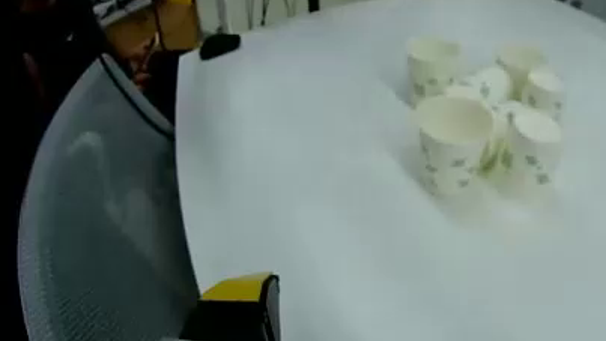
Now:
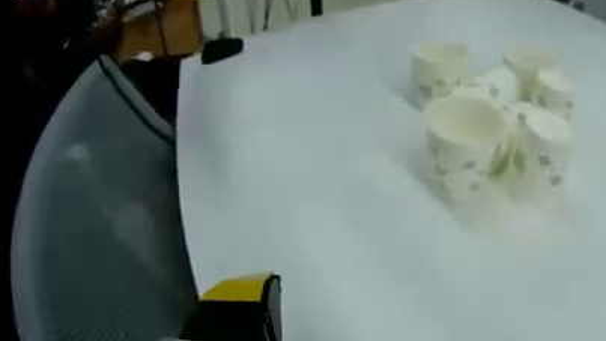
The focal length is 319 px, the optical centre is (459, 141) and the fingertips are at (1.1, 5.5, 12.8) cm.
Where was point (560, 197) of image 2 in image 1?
[549, 195]
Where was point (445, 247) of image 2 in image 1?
[435, 241]
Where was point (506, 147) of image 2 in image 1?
[494, 147]
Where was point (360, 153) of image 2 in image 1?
[354, 150]
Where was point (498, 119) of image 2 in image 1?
[487, 119]
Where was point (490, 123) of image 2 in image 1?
[479, 123]
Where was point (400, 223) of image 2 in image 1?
[392, 218]
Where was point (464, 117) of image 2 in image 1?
[454, 117]
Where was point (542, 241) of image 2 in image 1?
[529, 237]
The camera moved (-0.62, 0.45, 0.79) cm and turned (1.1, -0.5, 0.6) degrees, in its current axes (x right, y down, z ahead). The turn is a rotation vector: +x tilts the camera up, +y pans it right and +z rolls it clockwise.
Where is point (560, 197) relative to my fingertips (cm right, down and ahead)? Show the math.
In image 1: (549, 195)
Lens distortion: small
Without the rotation = (549, 195) rotated by (-1.1, 0.5, -0.6) degrees = (553, 200)
Parallax in x = 553 − 560 = -7 px, too small to triangulate
Estimated depth ≈ 32.7 cm
Right of the camera ≈ 10.8 cm
Down from the camera ≈ 6.0 cm
Offset = (right, down, depth) − fingertips = (10.8, 6.0, 32.7) − (1.1, 5.5, 12.8) = (9.7, 0.5, 19.9) cm
Between the fingers? no
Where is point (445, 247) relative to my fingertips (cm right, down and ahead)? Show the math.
In image 1: (435, 241)
Lens distortion: small
Without the rotation = (435, 241) rotated by (-1.1, 0.5, -0.6) degrees = (439, 248)
Parallax in x = 439 − 445 = -6 px, too small to triangulate
Estimated depth ≈ 26.7 cm
Right of the camera ≈ -1.2 cm
Down from the camera ≈ 9.2 cm
Offset = (right, down, depth) − fingertips = (-1.2, 9.2, 26.7) − (1.1, 5.5, 12.8) = (-2.3, 3.7, 13.9) cm
Between the fingers? no
